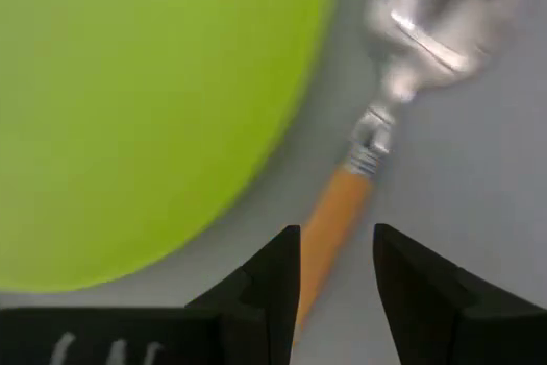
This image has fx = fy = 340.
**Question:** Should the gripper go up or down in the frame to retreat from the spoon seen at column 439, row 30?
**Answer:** down

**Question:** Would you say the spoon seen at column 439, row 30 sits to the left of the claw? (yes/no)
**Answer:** no

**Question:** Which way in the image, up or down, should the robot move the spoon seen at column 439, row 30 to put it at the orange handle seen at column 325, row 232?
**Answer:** down

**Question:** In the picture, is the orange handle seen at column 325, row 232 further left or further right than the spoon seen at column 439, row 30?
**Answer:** left

